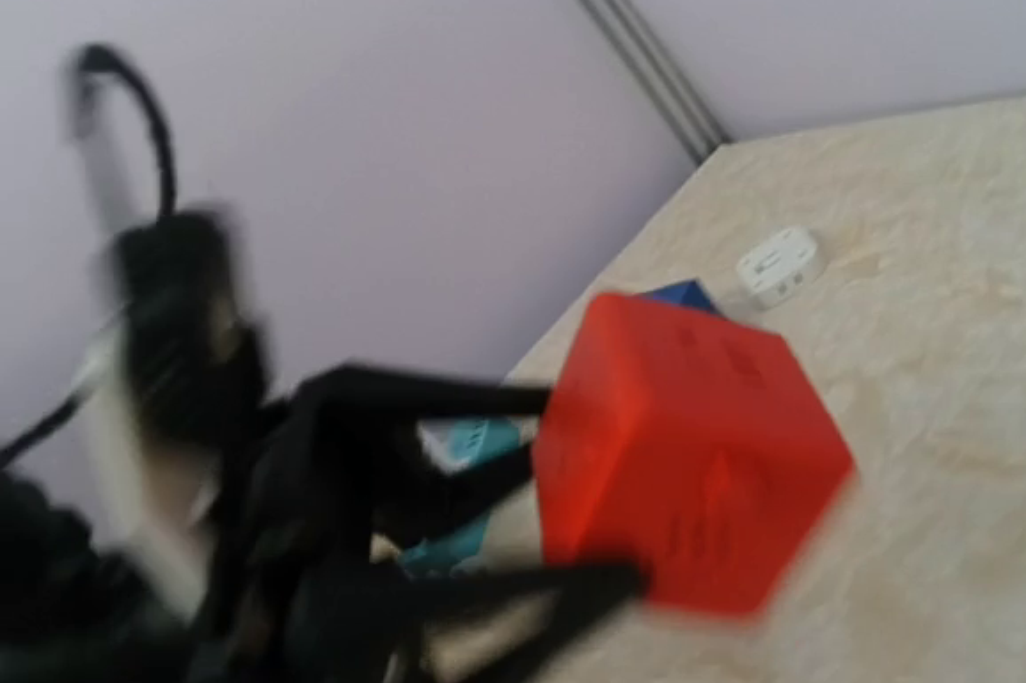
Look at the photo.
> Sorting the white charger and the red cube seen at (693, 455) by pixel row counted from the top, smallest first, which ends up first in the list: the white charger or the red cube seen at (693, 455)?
The white charger
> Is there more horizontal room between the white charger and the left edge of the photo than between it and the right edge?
Yes
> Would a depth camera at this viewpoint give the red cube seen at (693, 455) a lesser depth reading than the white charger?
Yes
